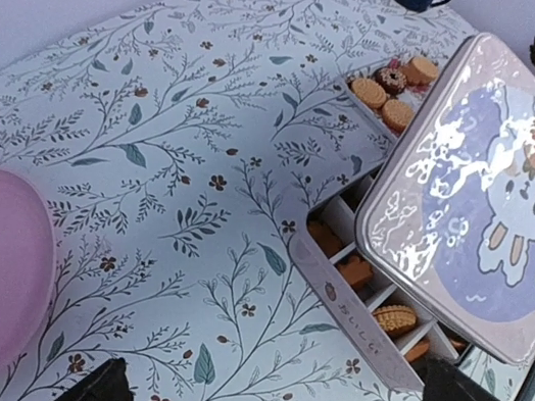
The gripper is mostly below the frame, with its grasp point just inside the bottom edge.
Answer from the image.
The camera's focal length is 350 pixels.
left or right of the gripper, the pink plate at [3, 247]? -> Left
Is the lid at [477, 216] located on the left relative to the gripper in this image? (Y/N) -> N
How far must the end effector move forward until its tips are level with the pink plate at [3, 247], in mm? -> 147 millimetres
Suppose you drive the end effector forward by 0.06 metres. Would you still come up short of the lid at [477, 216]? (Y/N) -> Y
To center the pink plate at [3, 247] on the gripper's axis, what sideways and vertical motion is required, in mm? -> 250 millimetres to the left; 54 millimetres down
